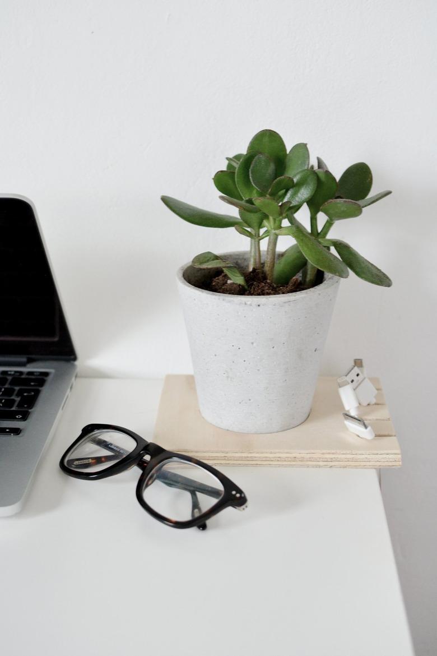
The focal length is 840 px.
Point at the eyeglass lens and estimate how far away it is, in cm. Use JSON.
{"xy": [181, 490], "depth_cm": 64.1}
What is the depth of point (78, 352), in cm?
80.3
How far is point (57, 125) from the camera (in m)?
0.71
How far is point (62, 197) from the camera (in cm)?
73.5
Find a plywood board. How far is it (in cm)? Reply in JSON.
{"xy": [278, 446], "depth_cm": 66.9}
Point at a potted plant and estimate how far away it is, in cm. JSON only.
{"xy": [269, 287], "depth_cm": 65.3}
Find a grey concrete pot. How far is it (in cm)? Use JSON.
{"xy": [255, 351], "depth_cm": 63.8}
